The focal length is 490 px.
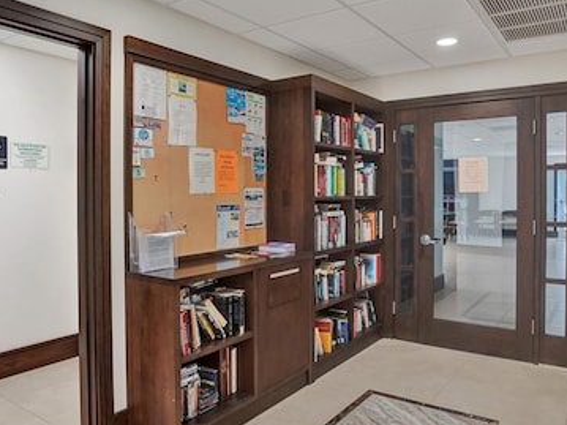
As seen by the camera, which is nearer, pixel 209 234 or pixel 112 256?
pixel 112 256

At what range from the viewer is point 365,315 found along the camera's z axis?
4.54 m

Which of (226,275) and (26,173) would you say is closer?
(226,275)

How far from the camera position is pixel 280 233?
3813 millimetres

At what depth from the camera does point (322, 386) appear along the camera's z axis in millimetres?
3617

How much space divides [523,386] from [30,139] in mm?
4279

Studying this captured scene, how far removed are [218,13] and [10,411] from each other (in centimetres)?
290

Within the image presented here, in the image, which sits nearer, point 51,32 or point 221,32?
point 51,32

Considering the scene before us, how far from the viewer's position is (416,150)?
179 inches

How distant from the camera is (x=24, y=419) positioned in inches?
124

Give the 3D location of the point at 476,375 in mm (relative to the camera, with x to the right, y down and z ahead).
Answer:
(1495, 1253, 3783)

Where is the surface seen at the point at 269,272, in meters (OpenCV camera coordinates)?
(-0.09, 0.39, 3.19)

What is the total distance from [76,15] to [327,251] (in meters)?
2.37

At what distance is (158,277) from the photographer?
8.76 feet

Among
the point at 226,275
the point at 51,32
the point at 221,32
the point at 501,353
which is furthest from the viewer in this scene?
the point at 501,353

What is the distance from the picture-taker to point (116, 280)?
9.18 feet

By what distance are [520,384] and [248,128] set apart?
9.04 feet

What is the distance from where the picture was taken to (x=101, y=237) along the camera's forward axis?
106 inches

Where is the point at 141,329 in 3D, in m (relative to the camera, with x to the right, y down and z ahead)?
(-0.78, 0.64, 2.77)

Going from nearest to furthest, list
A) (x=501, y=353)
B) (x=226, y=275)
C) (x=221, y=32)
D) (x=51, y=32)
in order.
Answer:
1. (x=51, y=32)
2. (x=226, y=275)
3. (x=221, y=32)
4. (x=501, y=353)

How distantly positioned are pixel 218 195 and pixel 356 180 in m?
1.40

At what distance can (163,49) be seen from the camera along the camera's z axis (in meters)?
2.99

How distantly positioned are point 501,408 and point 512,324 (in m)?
1.13
